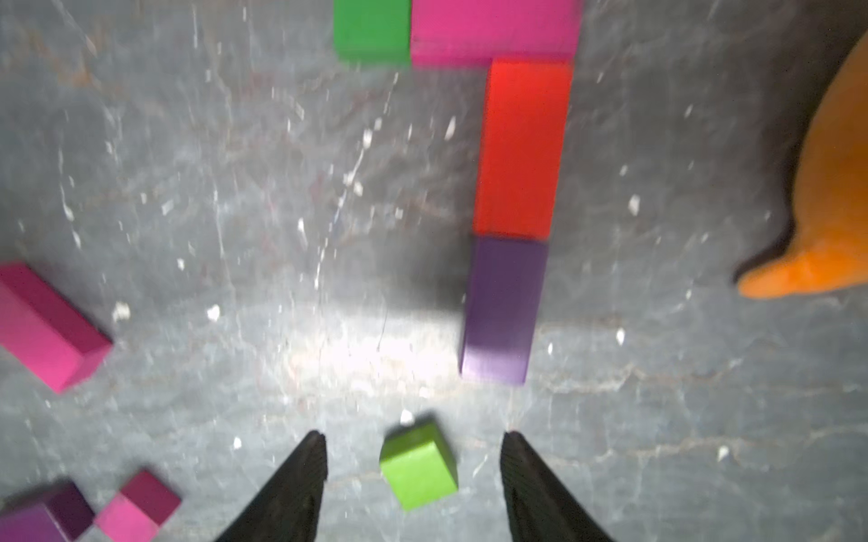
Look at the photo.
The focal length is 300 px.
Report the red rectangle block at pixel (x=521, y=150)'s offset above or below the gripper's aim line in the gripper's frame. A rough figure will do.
up by 0.07 metres
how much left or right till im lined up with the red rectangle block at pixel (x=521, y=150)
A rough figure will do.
right by 0.04 metres
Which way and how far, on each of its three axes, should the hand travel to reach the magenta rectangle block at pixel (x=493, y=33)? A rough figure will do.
right by 0.03 metres; up by 0.11 metres; forward by 0.07 metres
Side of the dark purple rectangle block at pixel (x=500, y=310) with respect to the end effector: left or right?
right
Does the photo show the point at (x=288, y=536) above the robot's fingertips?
no
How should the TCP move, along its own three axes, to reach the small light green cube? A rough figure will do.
left by 0.00 metres; down by 0.06 metres; forward by 0.03 metres
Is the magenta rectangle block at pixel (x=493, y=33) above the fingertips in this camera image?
yes
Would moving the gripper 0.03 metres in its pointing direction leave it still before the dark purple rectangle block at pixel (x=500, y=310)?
yes
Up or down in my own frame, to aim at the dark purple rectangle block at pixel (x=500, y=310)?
up
